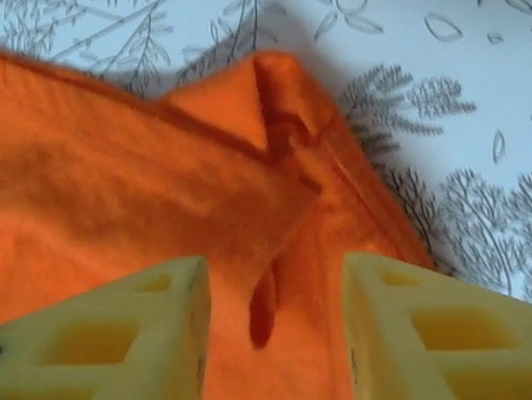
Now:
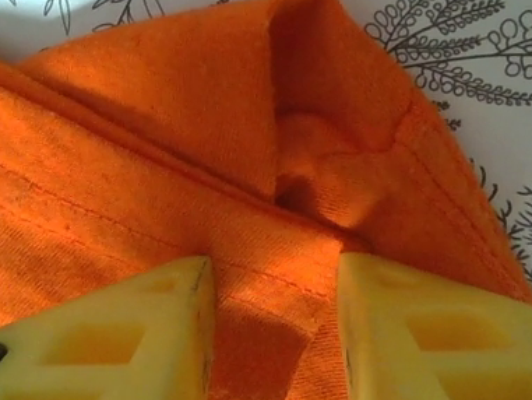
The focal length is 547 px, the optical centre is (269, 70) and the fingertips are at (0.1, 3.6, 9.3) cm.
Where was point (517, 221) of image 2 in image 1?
[439, 206]
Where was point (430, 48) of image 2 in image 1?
[378, 102]
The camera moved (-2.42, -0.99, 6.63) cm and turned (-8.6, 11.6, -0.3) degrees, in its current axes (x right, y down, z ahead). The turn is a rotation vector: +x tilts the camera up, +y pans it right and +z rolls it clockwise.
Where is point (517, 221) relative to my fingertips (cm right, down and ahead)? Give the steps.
In image 1: (439, 206)
Lens distortion: small
Corrected for the turn = (439, 206) rotated by (8.6, -11.6, 0.3) degrees = (320, 118)
Shift in x = 320 - 517 = -197 px
Pixels from centre = 320 - 269 = 51 px
Depth = (focal length * move right - pixels from centre * move ahead) / shift = (547 * (-2.42) - 51 * 6.63) / (-197) = (-1323.74 - 338.13) / (-197) = -1661.87 / (-197) = 8.4 cm
Right of the camera = (x - centre x) * depth / focal length = (517 - 269) * 8.4 / 547 = 3.8 cm
Down from the camera = (y - centre y) * depth / focal length = (221 - 70) * 8.4 / 547 = 2.3 cm
From the fingertips = (right, down, depth) - fingertips = (3.8, 2.3, 8.4) - (0.1, 3.6, 9.3) = (3.7, -1.3, -0.9) cm
Is that point where the fingertips would close? maybe
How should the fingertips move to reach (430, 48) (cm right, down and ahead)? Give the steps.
In image 1: (378, 102)
Lens distortion: small
Corrected for the turn = (378, 102) rotated by (8.6, -11.6, 0.3) degrees = (266, 20)
Shift in x = 266 - 430 = -164 px
Pixels from centre = 266 - 269 = -3 px
Depth = (focal length * move right - pixels from centre * move ahead) / shift = (547 * (-2.42) - (-3) * 6.63) / (-164) = (-1323.74 - (-19.89)) / (-164) = -1303.85 / (-164) = 8.0 cm
Right of the camera = (x - centre x) * depth / focal length = (430 - 269) * 8.0 / 547 = 2.4 cm
Down from the camera = (y - centre y) * depth / focal length = (48 - 70) * 8.0 / 547 = -0.3 cm
From the fingertips = (right, down, depth) - fingertips = (2.4, -0.3, 8.0) - (0.1, 3.6, 9.3) = (2.3, -3.9, -1.3) cm
Is that point where the fingertips would close? no
